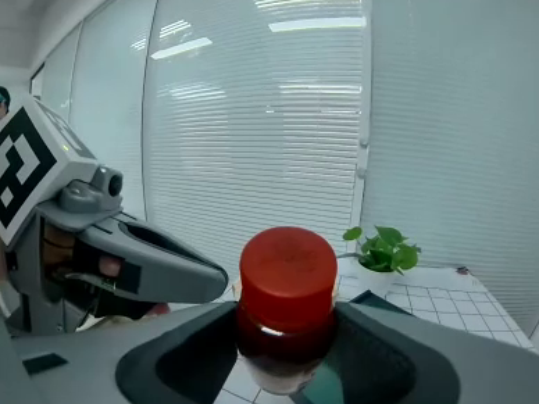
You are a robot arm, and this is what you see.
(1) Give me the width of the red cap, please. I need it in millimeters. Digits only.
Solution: 34
